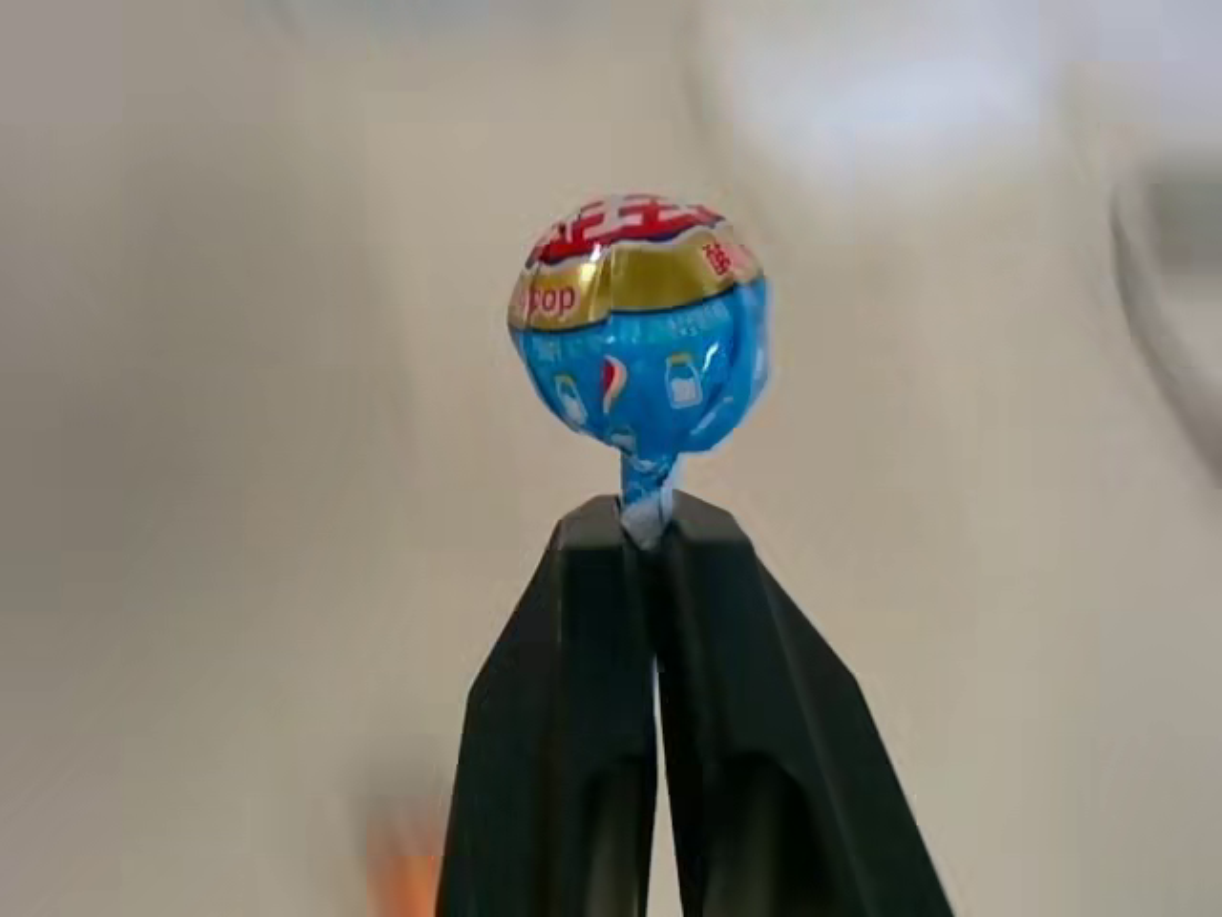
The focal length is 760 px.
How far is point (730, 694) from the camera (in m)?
0.062
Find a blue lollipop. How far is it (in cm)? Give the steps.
Position in the image: (638, 325)
Edges: (571, 217), (723, 439)
Size in pixels = sqrt((723 - 571)^2 + (439 - 217)^2) = 269 px
True size: about 3.1 cm
Distance = focal length * true size / size in pixels = 760 * 3.1 / 269 = 8.8 cm
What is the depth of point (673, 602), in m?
0.074
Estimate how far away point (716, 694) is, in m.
0.063
